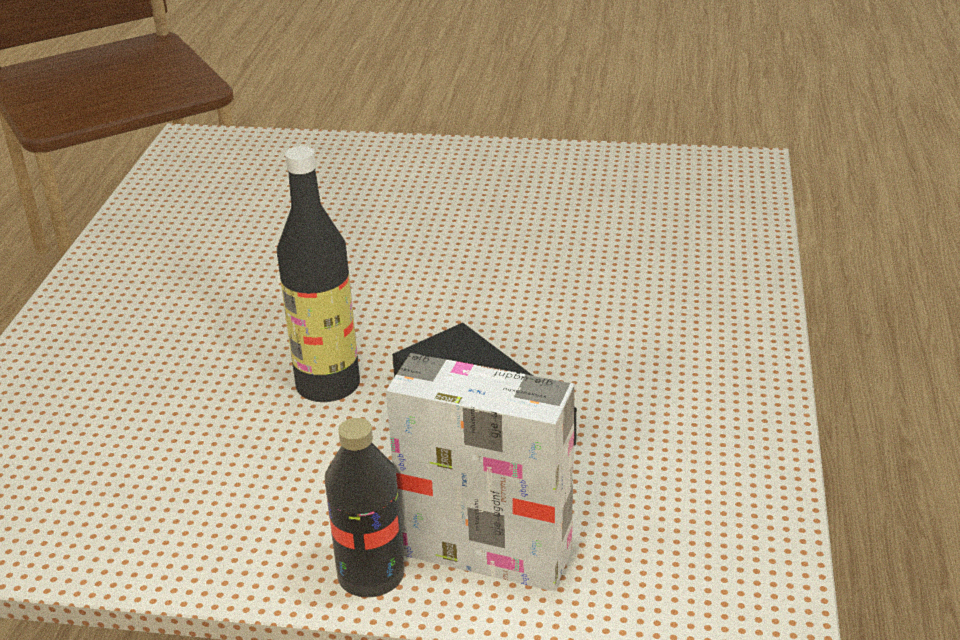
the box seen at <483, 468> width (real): 170 millimeters
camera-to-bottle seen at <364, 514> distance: 1154 millimeters
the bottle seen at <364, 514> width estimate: 64 millimeters
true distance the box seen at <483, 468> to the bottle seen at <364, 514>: 116 millimeters
